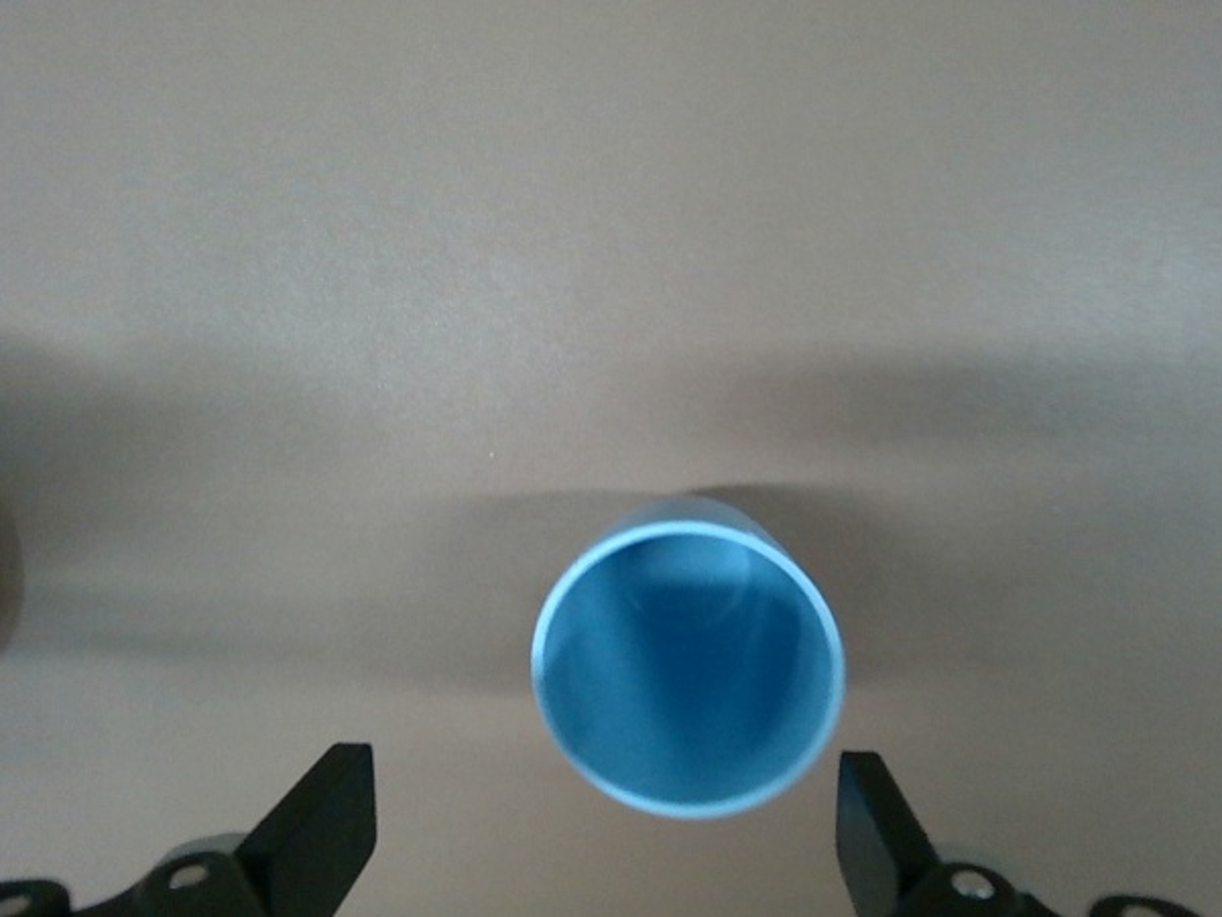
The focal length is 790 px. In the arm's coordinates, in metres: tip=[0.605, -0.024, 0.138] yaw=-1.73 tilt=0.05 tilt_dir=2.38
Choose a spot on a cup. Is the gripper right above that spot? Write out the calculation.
Cup: at (688, 655)
Spot straight below the gripper: (639, 620)
Gap right in the image: about 0.017 m
Gap up in the image: about -0.011 m
Image right, in the arm's axes = (cos(yaw), sin(yaw)) = (cos(-1.73), sin(-1.73)) = (-0.159, -0.987)
Image up, in the arm's axes = (-sin(yaw), cos(yaw)) = (0.987, -0.159)
Move = gap right * image right + gap up * image up = 0.017 * (-0.159, -0.987) + (-0.011) * (0.987, -0.159) = (-0.014, -0.015) m
Goal = tip + move = (0.605, -0.024) + (-0.014, -0.015) = (0.591, -0.039) m
Distance to move = sqrt((-0.014)^2 + (-0.015)^2) = 0.021 m
Lined up (within 0.02 m)? 0.021 >= 0.02, so no
